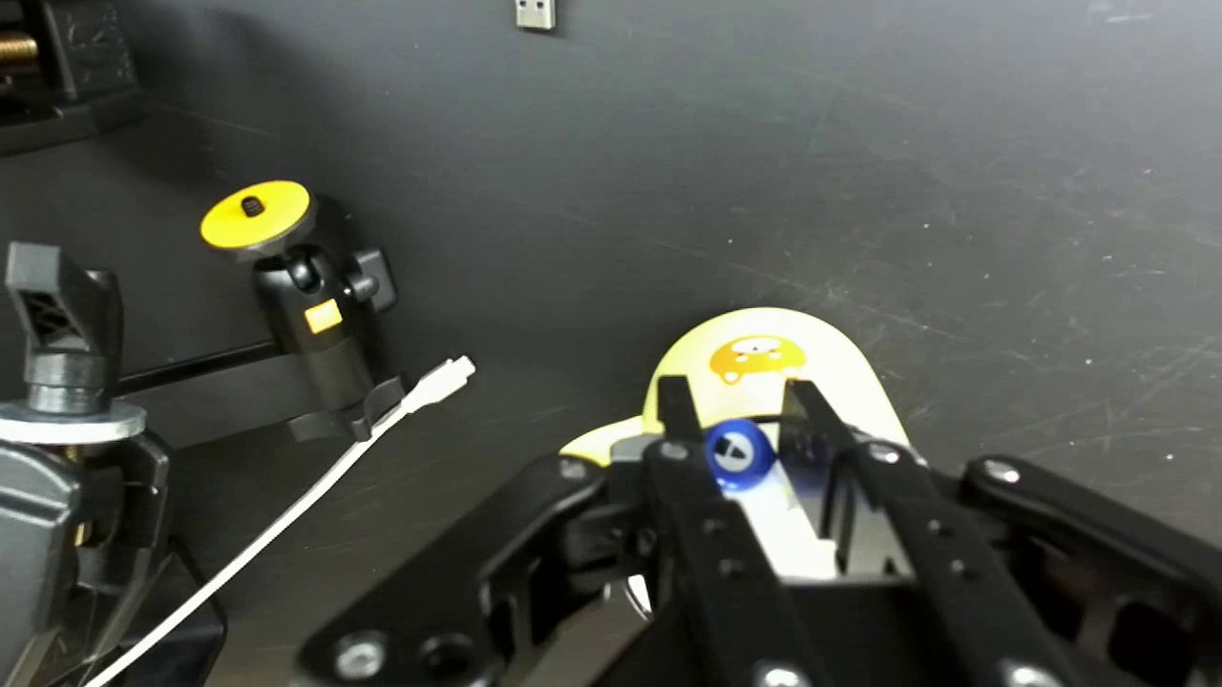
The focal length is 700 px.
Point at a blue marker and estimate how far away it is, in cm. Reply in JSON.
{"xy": [740, 452], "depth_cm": 16.7}
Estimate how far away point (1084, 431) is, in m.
0.267
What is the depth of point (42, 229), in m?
0.275
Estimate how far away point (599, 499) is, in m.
0.120
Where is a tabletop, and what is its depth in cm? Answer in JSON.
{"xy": [573, 239], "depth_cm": 25.4}
